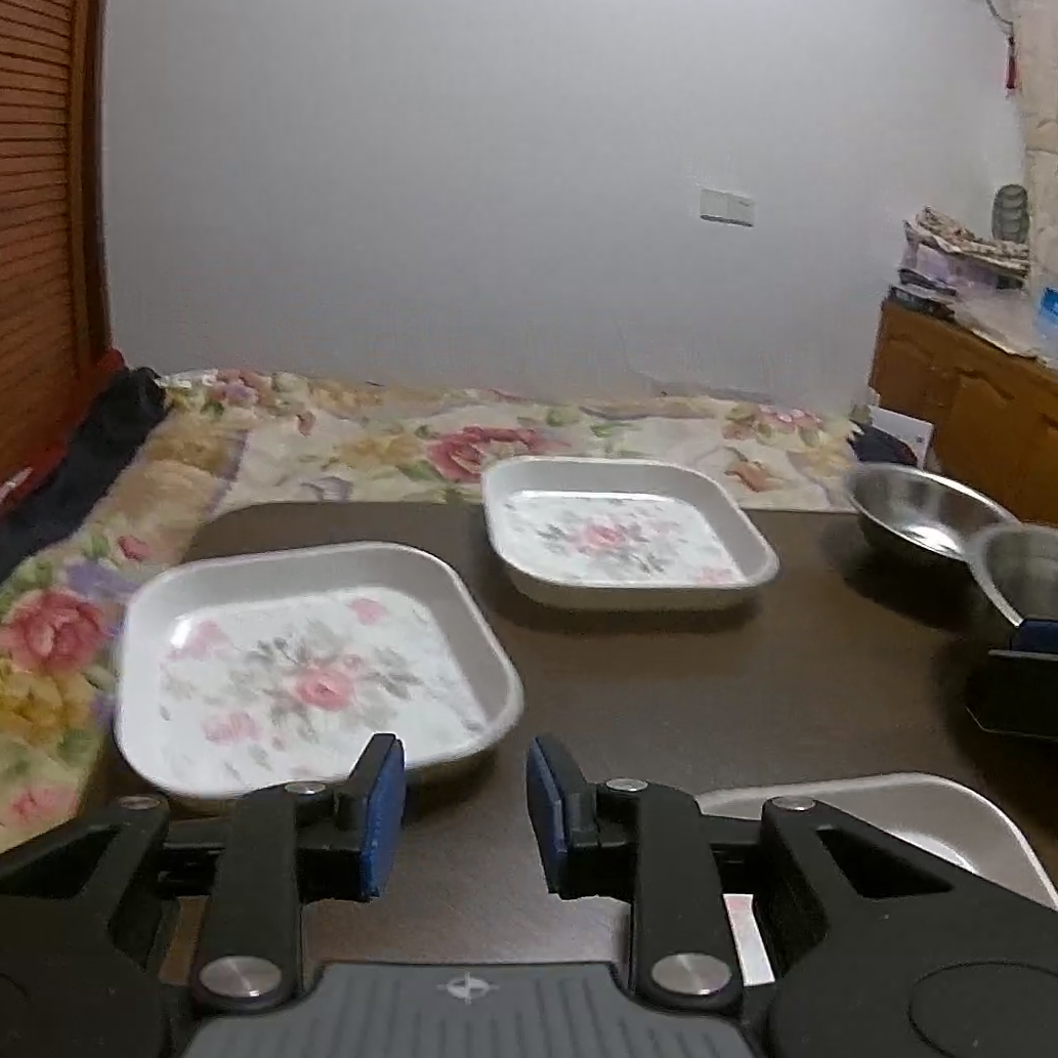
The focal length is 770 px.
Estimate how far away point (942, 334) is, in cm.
181.3
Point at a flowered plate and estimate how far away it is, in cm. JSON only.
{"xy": [261, 668], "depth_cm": 31.5}
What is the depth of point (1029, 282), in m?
1.669
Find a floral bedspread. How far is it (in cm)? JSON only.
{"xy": [245, 436], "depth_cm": 118.5}
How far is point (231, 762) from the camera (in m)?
0.266
